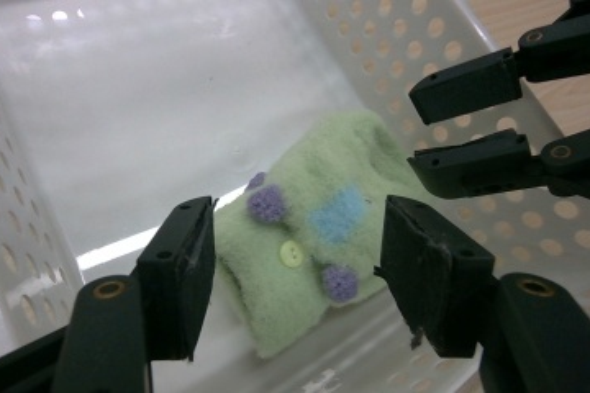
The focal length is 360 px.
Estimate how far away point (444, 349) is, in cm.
7.0
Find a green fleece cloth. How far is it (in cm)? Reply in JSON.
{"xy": [310, 246], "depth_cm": 14.6}
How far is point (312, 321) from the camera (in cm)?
15.2
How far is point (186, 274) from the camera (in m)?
0.075
